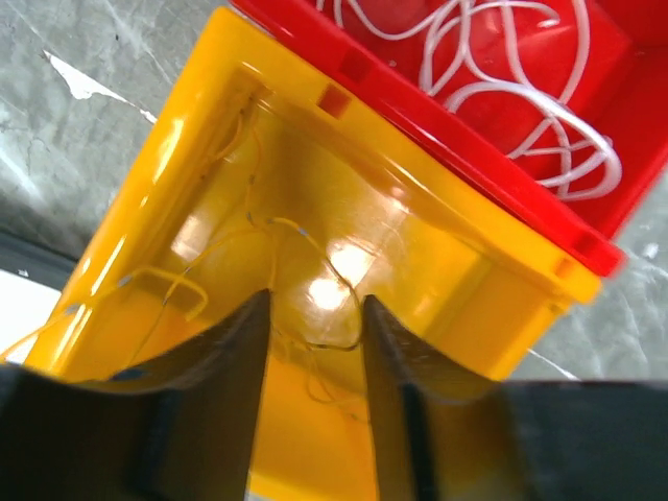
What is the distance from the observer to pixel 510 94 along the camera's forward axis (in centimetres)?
18.6

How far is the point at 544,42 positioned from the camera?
18.2 centimetres

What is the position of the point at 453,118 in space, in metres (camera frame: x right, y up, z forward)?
(0.032, 0.036, 0.109)

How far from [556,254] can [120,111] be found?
17.1 centimetres

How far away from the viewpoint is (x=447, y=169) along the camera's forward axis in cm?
11.6

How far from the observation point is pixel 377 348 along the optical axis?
10.4cm

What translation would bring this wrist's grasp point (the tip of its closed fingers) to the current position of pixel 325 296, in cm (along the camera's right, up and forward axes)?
(0.2, -0.4, 5.1)

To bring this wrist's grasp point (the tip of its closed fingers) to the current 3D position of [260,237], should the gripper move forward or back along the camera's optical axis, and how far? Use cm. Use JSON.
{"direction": "forward", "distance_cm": 3.8}

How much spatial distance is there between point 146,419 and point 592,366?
0.878 ft

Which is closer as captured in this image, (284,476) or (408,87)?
(408,87)

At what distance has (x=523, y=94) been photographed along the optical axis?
0.183 metres

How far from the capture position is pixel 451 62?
0.176 m

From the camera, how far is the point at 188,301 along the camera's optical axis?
18.9cm

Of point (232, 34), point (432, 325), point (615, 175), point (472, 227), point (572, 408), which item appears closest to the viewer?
point (572, 408)

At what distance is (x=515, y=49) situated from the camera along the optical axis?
18.1 centimetres

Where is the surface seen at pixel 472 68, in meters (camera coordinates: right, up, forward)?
(0.061, 0.081, 0.177)

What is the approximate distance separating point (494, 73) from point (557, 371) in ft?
0.568

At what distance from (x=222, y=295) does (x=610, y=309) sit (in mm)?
217

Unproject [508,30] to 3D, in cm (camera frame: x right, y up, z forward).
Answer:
(7.7, 9.8, 17.8)

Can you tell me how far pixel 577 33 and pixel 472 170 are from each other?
12.5cm

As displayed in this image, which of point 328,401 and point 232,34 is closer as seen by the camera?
point 232,34

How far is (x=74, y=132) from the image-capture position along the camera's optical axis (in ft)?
0.538

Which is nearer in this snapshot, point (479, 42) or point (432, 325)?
point (479, 42)

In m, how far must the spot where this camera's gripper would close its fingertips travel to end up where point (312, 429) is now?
0.056

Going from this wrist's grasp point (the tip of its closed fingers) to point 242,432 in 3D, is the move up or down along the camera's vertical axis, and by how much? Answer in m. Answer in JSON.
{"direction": "down", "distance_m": 0.030}

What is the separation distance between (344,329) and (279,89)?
0.133 metres

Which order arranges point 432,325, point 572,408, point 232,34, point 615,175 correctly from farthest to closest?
point 432,325, point 615,175, point 232,34, point 572,408
